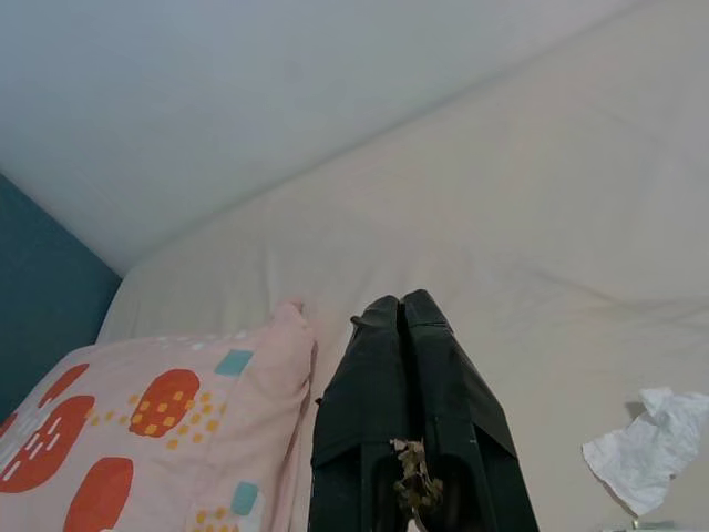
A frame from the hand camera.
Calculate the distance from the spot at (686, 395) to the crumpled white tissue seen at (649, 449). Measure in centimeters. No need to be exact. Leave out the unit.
5
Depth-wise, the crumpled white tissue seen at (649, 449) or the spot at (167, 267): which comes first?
crumpled white tissue seen at (649, 449)
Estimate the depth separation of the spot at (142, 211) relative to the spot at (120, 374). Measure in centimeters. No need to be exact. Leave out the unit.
42
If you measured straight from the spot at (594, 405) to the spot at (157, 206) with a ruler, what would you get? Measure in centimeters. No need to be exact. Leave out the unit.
81
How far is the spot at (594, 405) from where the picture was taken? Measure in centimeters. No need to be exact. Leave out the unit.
36
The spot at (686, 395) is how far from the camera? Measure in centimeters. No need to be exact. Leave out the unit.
33
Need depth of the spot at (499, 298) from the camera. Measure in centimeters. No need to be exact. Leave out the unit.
48
